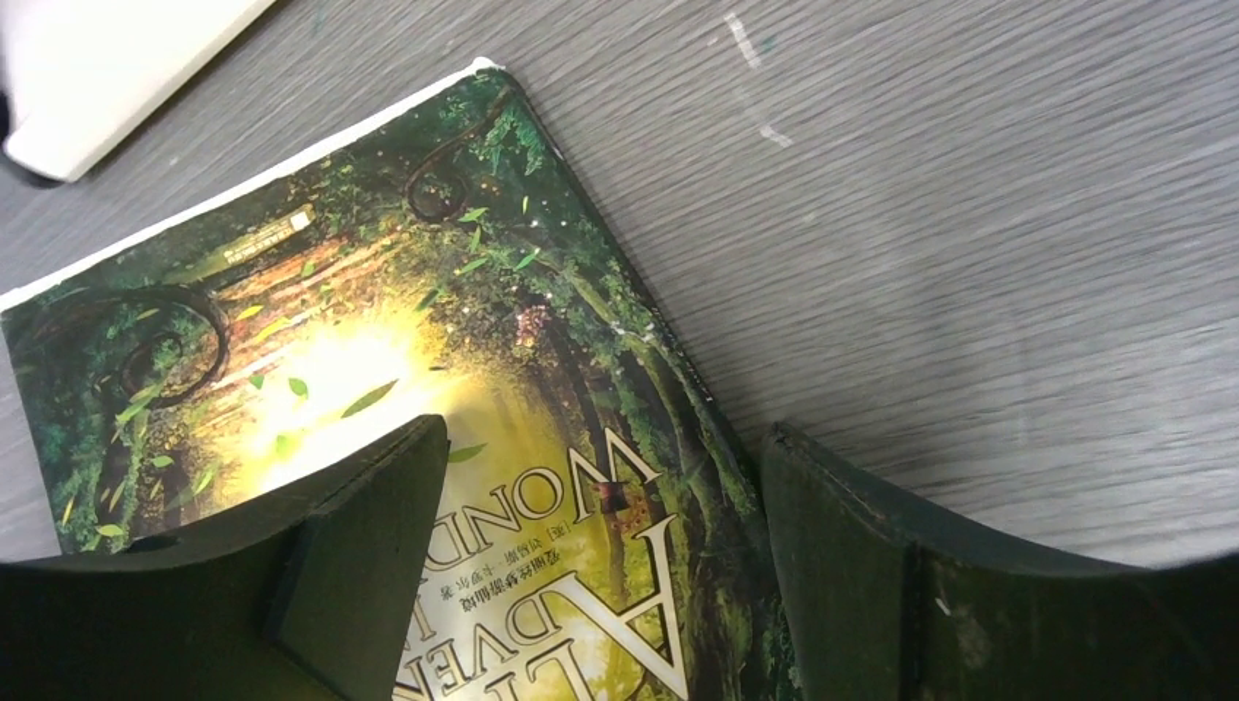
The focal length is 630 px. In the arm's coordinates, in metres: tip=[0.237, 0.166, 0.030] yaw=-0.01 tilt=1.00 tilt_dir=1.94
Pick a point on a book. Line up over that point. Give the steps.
Book: pixel (398, 284)
Spot straight below the gripper: (599, 434)
Error right in the picture ≈ -0.049 m
Error up in the picture ≈ 0.038 m
Picture right, in the arm's axes = (cos(yaw), sin(yaw)) = (cos(-0.01), sin(-0.01)) = (1.000, -0.010)
Picture up, in the arm's axes = (-sin(yaw), cos(yaw)) = (0.010, 1.000)
Move = error right × picture right + error up × picture up = -0.049 × (1.000, -0.010) + 0.038 × (0.010, 1.000) = (-0.049, 0.038) m
Goal = tip + move = (0.237, 0.166) + (-0.049, 0.038) = (0.188, 0.204) m
Distance to move = √((-0.049)² + 0.038²) = 0.062 m
Lined up to begin with (within 0.02 m)? 0.062 ≥ 0.02, so no
